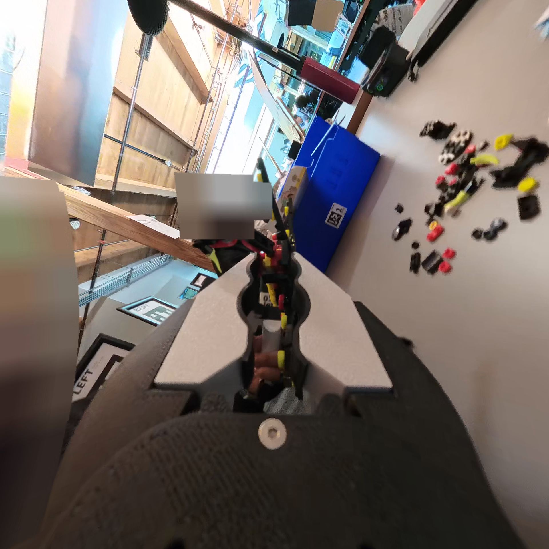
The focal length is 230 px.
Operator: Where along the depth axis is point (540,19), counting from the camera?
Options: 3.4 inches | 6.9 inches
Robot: 6.9 inches
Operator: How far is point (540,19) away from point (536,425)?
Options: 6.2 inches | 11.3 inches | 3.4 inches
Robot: 11.3 inches
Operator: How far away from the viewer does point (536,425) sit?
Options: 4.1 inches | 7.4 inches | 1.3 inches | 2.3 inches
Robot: 4.1 inches
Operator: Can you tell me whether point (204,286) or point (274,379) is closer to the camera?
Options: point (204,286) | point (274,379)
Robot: point (274,379)
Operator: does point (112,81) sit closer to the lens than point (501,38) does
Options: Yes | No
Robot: No
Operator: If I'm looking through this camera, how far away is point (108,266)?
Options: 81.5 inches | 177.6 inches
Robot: 177.6 inches
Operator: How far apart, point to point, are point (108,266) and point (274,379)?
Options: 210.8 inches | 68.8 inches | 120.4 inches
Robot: 210.8 inches
